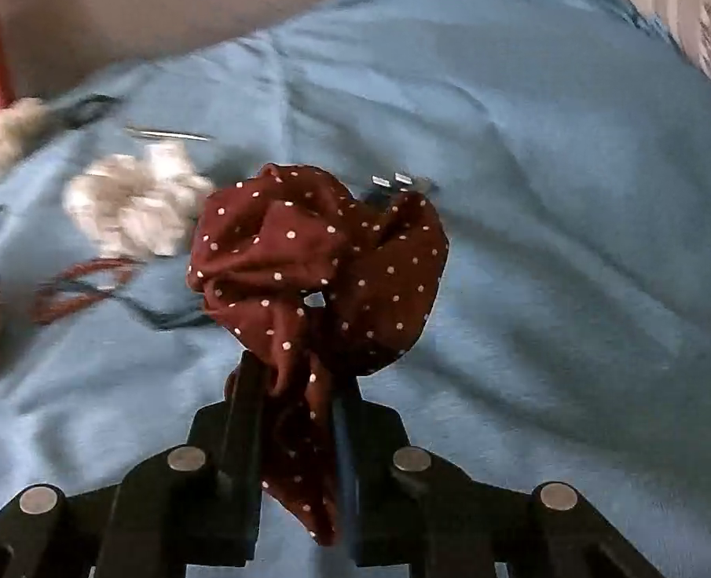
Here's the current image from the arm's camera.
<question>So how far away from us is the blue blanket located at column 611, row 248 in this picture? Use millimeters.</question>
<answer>Around 225 millimeters.</answer>
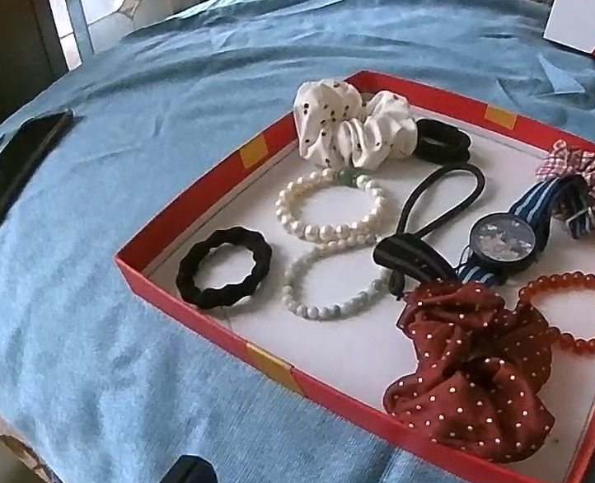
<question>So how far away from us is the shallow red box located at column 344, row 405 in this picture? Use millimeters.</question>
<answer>Around 213 millimeters.</answer>
